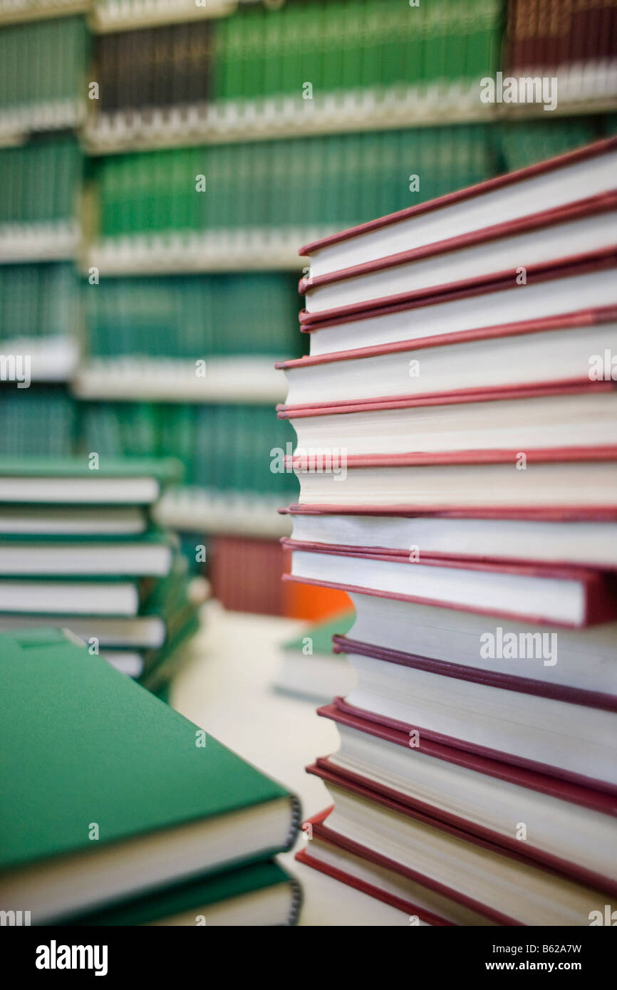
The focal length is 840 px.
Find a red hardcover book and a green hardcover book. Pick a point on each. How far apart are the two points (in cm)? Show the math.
Red hardcover book: pixel (378, 881), depth ~ 62.3 cm
Green hardcover book: pixel (214, 901), depth ~ 49.9 cm
Offset in the image plane ~ 11.7 cm
Depth offset = 62.3 - 49.9 = 12.4 cm
Distance = sqrt(offset in the image plane**2 + depth offset**2) = sqrt(11.7**2 + 12.4**2) = 17.0 cm
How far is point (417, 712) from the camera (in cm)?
62.0
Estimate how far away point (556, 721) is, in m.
0.55
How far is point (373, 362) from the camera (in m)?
0.63
